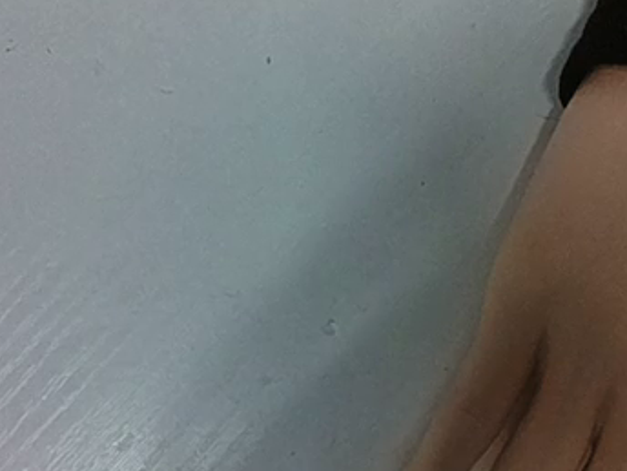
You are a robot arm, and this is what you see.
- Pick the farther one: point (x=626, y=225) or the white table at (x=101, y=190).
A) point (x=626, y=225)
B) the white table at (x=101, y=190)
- B
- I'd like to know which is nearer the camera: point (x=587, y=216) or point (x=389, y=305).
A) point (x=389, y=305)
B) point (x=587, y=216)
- B
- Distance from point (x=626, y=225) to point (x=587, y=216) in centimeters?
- 0.8 cm
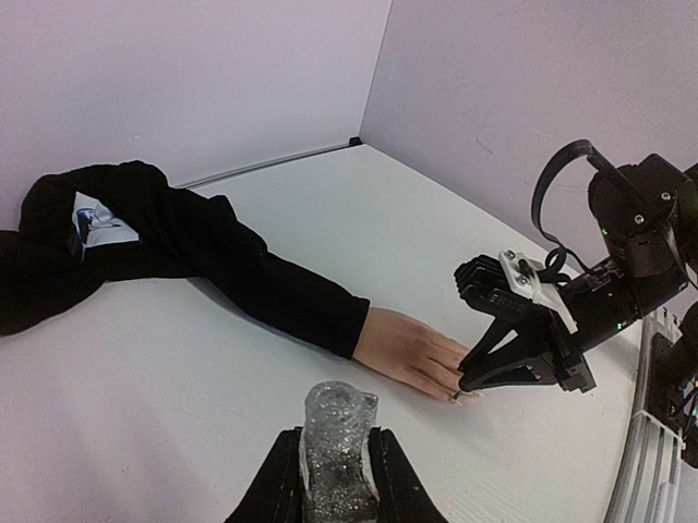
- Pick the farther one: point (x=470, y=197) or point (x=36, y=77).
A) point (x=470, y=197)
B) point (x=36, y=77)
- A
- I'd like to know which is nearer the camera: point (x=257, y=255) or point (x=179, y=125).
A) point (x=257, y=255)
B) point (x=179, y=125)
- A
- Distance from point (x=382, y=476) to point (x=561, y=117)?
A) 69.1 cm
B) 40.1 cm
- A
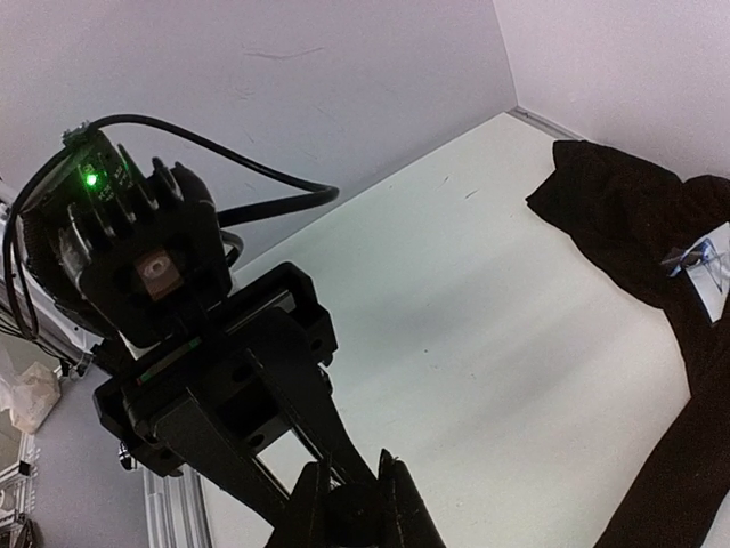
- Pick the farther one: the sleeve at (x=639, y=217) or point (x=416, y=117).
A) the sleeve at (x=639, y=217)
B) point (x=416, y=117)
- B
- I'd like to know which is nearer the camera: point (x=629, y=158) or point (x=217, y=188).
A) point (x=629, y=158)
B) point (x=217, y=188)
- A
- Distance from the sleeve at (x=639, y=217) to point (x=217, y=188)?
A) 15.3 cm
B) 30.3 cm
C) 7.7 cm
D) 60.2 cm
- D
